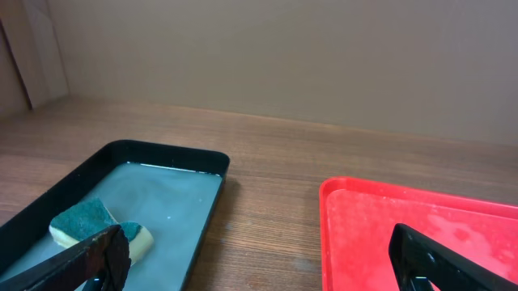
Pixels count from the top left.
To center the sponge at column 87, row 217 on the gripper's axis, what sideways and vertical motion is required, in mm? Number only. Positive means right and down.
(-179, 114)
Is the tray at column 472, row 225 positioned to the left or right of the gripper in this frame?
right
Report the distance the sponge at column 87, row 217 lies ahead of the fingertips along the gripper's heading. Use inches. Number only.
5.5
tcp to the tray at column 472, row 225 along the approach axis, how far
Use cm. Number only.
19.9
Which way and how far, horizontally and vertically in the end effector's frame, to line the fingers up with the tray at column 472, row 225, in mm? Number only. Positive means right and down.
(289, 179)
